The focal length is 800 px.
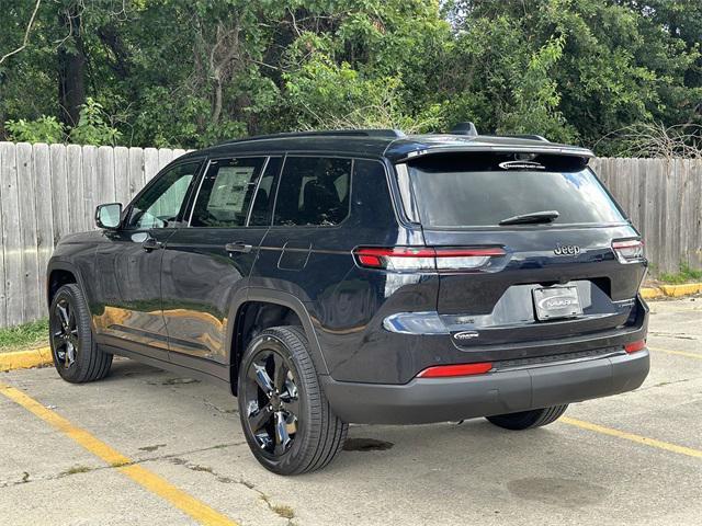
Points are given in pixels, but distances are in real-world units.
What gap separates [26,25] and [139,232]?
9411mm

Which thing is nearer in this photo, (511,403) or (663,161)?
(511,403)

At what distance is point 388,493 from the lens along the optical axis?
13.9 feet

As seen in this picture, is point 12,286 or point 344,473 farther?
point 12,286

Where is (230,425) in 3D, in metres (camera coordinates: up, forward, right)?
(-1.12, 5.48, -0.82)

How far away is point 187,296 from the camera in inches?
205

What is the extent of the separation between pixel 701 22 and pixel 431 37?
9765 millimetres

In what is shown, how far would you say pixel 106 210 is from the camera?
6.21 metres

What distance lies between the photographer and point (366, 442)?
5.14 metres

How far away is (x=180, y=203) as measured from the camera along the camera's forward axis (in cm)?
563

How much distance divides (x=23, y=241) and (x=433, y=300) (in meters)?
5.86

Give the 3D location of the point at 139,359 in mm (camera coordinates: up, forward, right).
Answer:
(-717, 5898, -1559)

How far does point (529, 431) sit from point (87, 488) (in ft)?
9.25

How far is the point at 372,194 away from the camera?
407 centimetres

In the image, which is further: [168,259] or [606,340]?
[168,259]

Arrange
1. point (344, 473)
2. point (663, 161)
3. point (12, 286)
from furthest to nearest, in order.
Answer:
point (663, 161), point (12, 286), point (344, 473)

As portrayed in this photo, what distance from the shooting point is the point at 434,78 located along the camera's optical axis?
16594mm

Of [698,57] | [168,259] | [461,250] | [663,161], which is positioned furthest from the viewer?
[698,57]

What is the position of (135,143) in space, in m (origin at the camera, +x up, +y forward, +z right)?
(2.08, 13.82, -3.73)

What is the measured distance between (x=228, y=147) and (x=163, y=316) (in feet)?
4.05

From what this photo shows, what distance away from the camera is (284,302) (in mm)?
4344

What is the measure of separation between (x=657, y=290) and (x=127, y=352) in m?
8.81

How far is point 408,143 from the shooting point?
412 centimetres
